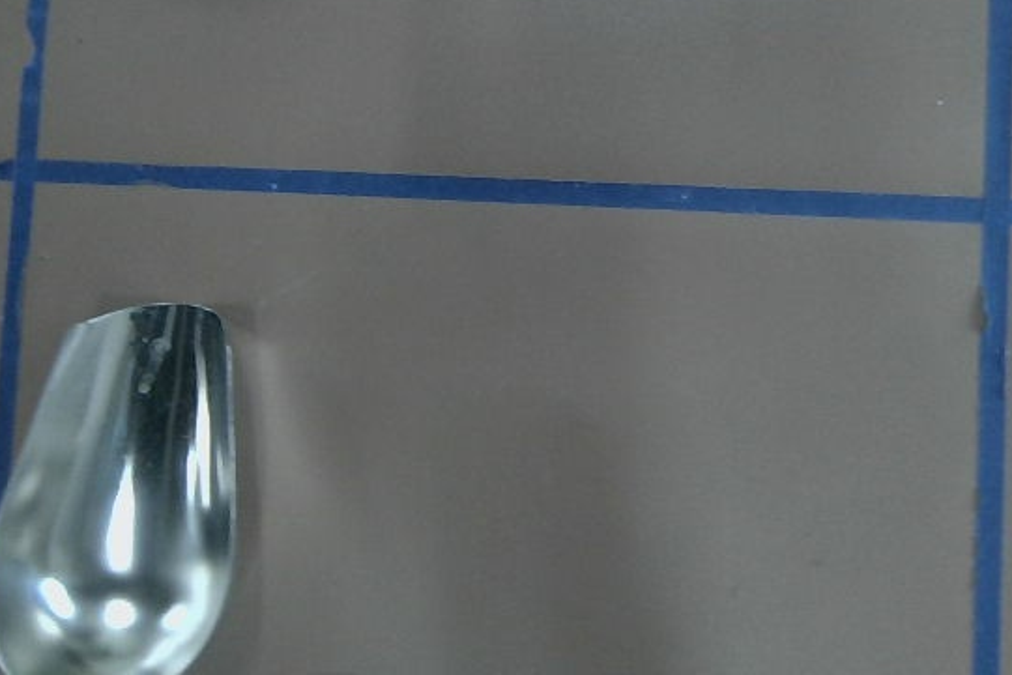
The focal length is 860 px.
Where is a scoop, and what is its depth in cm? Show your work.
Pixel: (107, 561)
Edge pixels: (6, 489), (234, 489)
Apparent size = 234 − 6 = 228 px
Physical size ≈ 9.2 cm
Distance = focal length × physical size / apparent size = 860 × 9.2 / 228 = 34.7 cm
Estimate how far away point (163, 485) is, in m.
0.341
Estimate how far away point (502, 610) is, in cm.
34.4
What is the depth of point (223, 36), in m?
0.368
